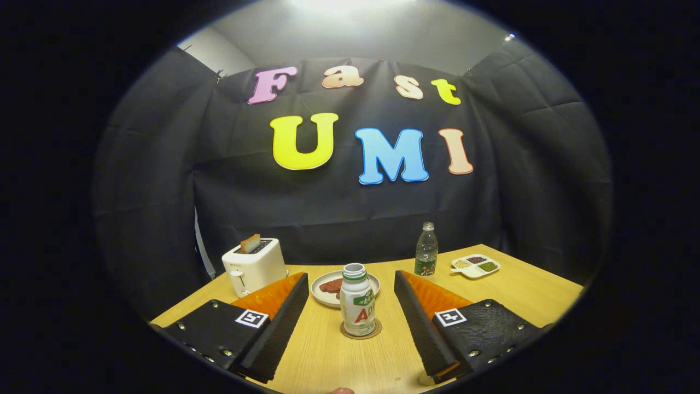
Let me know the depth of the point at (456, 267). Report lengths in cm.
49.4 cm.
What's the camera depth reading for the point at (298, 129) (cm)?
71.2 cm.
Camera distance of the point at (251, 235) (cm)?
68.9 cm.
